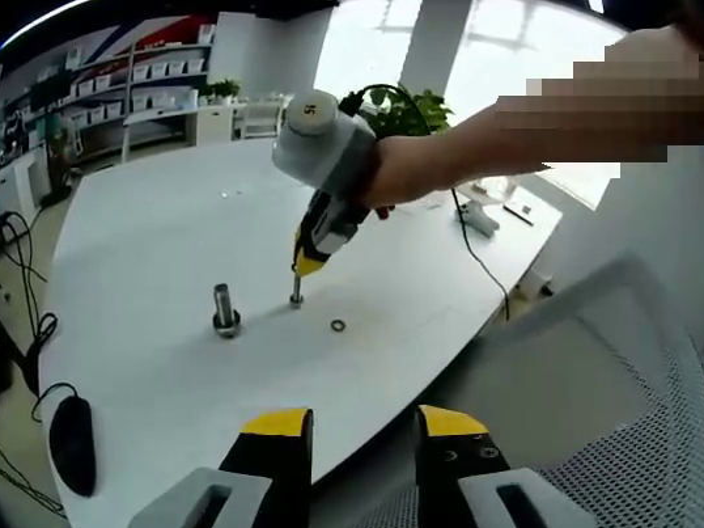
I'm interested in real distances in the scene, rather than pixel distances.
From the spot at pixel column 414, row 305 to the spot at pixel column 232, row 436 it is 32.0 centimeters.
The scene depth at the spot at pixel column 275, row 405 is 25.1 centimeters.
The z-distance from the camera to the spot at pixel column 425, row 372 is 32.2 centimeters.
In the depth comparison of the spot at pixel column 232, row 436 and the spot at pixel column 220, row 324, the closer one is the spot at pixel column 232, row 436.
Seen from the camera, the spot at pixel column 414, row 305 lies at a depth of 42.4 centimeters.
